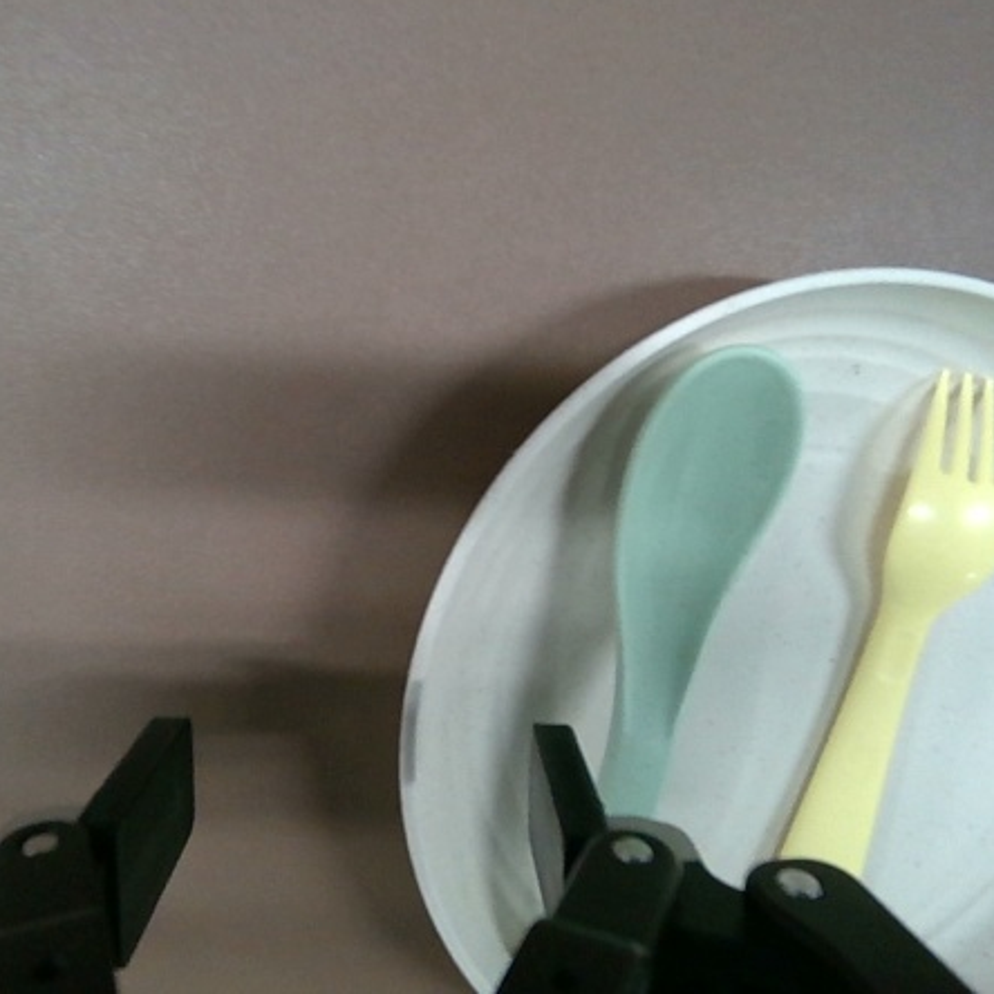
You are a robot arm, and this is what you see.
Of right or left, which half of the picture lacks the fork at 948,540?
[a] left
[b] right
a
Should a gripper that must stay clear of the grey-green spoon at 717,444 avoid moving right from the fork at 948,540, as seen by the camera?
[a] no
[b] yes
a
